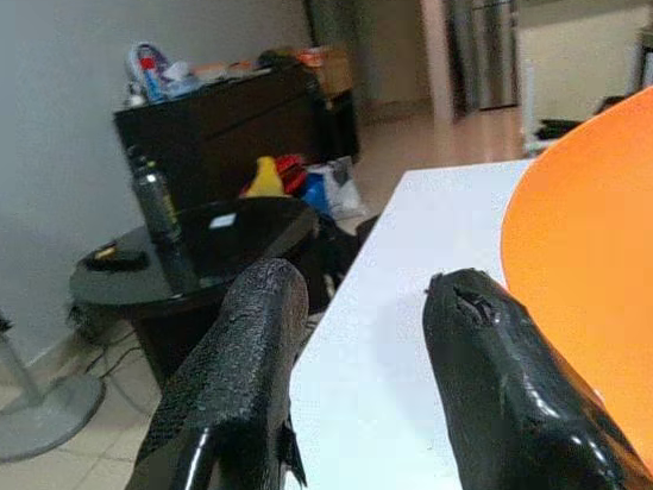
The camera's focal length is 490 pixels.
[request] What is the depth value of pixel (521, 355)?
[reply] approx. 6.7 centimetres
[request] Depth reading at pixel (377, 301)?
[reply] approx. 47.8 centimetres
[request] How far back from the lens is pixel (269, 346)?
[reply] approx. 6.8 centimetres
